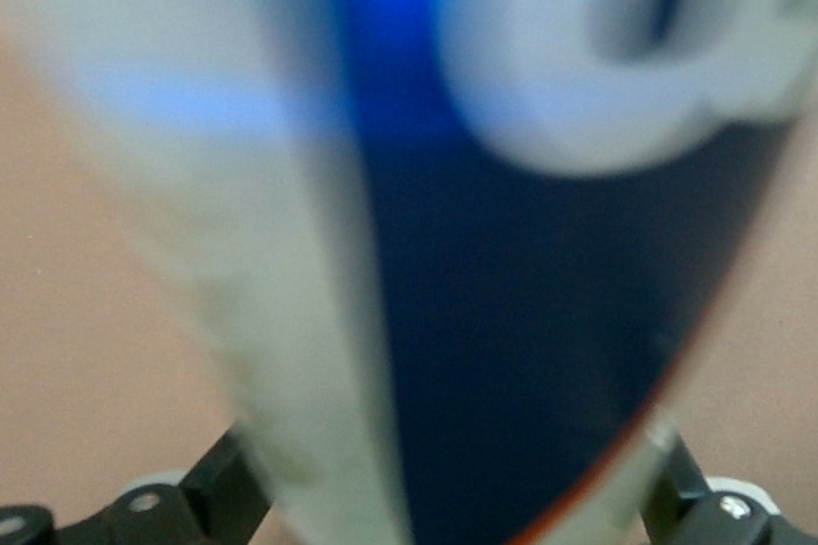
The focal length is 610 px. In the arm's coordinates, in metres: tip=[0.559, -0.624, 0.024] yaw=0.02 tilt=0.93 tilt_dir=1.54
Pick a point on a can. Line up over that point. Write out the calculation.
Can: at (509, 271)
Where the gripper would land: (459, 443)
Error right in the image ≈ 0.010 m
Error up in the image ≈ 0.020 m
Image right, in the arm's axes = (cos(yaw), sin(yaw)) = (cos(0.02), sin(0.02)) = (1.000, 0.020)
Image up, in the arm's axes = (-sin(yaw), cos(yaw)) = (-0.020, 1.000)
Move = error right × image right + error up × image up = 0.010 × (1.000, 0.020) + 0.020 × (-0.020, 1.000) = (0.010, 0.020) m
Target = tip + move = (0.559, -0.624) + (0.010, 0.020) = (0.569, -0.604) m
Length of the move = √(0.010² + 0.020²) = 0.022 m
Lined up before the move (within 0.02 m)? 0.022 ≥ 0.02, so no
